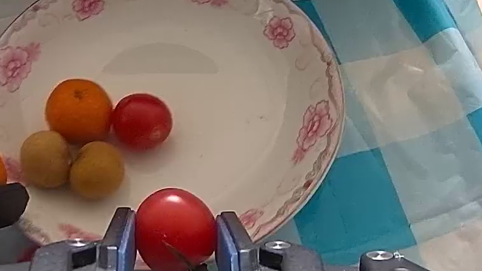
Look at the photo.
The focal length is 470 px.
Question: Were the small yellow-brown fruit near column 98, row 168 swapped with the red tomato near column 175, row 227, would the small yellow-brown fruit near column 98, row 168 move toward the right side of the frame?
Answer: yes

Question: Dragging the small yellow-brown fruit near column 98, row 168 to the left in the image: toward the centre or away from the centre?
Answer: away from the centre

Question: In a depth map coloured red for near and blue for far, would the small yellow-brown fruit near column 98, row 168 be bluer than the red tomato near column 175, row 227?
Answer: yes

